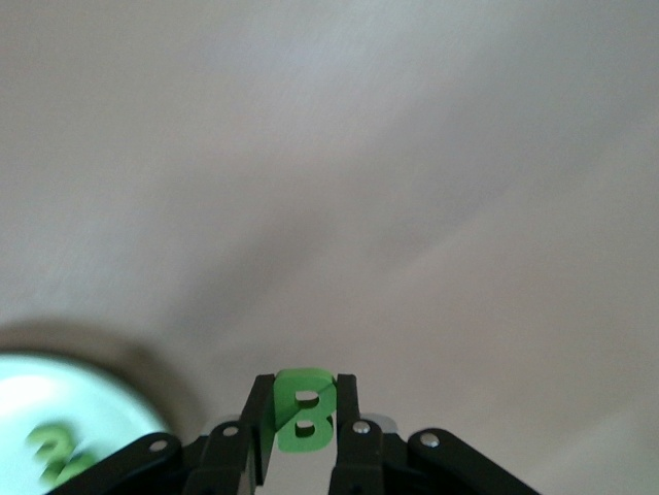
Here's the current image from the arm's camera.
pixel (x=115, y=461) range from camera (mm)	101
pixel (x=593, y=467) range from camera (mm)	316
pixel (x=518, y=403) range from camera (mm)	296
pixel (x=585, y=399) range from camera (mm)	301
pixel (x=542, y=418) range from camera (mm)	301
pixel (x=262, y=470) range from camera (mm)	119
